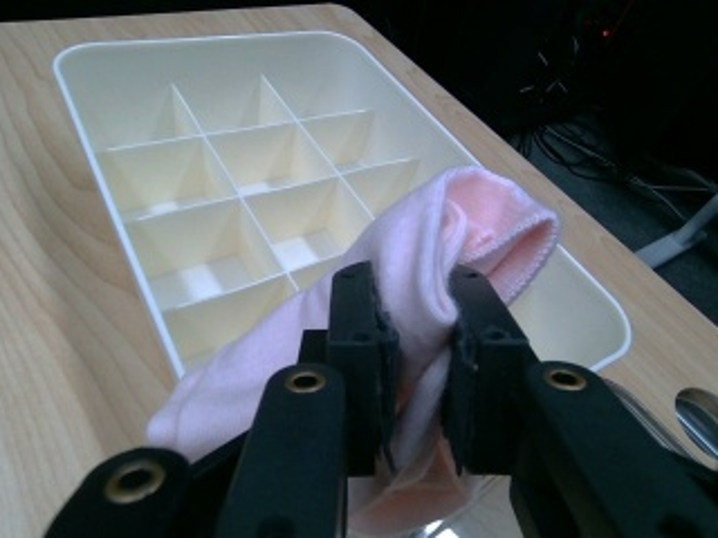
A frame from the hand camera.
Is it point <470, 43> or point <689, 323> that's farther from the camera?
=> point <470, 43>
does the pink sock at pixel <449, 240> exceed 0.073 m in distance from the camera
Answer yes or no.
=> yes
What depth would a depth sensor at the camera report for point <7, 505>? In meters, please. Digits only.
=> 0.197
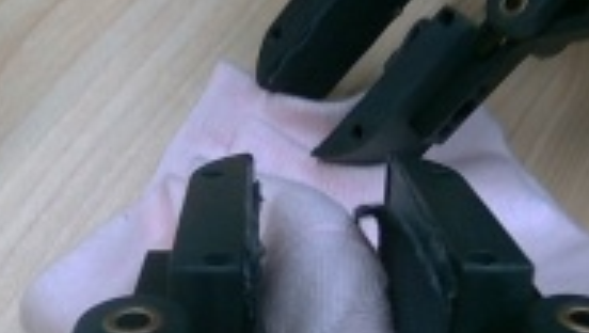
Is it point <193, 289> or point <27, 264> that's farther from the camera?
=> point <27, 264>
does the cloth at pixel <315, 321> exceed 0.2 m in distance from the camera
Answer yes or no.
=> no
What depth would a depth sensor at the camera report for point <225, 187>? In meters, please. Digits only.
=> 0.091
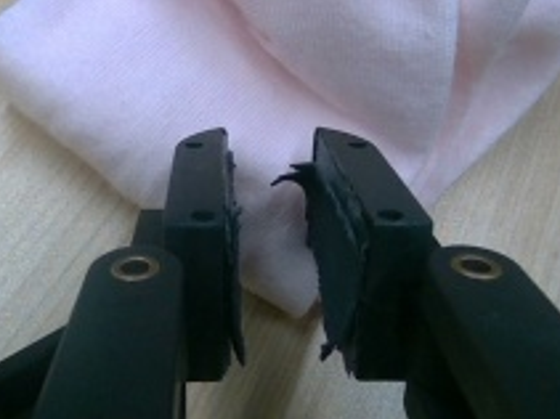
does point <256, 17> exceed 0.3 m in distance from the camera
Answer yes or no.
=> no
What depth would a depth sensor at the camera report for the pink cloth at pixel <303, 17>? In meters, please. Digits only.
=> 0.102
